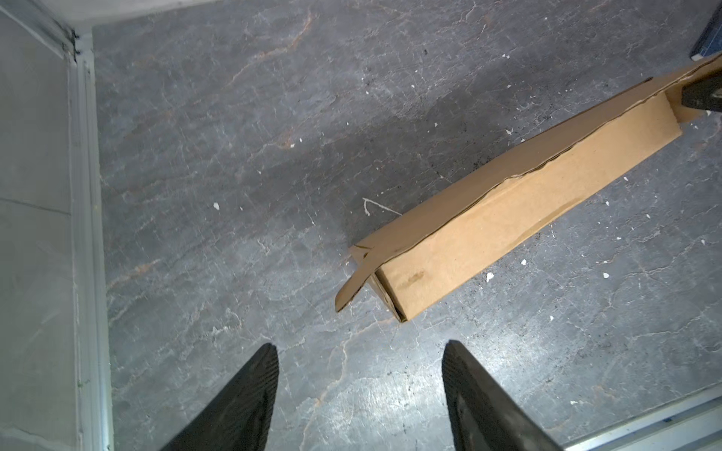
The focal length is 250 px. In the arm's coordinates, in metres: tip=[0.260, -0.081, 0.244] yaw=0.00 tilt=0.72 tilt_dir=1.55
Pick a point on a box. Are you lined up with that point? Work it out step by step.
Box: at (508, 211)
Where the gripper would land, going straight down: (353, 307)
Offset right in the image ≈ 0.112 m
Offset up in the image ≈ 0.074 m
Image right, in the arm's axes = (cos(yaw), sin(yaw)) = (cos(0.00), sin(0.00)) = (1.000, 0.000)
Image up, in the arm's axes = (-sin(yaw), cos(yaw)) = (0.000, 1.000)
Move = offset right × image right + offset up × image up = 0.112 × (1.000, 0.000) + 0.074 × (0.000, 1.000) = (0.112, 0.074) m
New position = tip + move = (0.260, -0.081) + (0.112, 0.074) = (0.372, -0.007) m
Length of the move = √(0.112² + 0.074²) = 0.134 m
Lined up (within 0.02 m)? 0.134 ≥ 0.02, so no
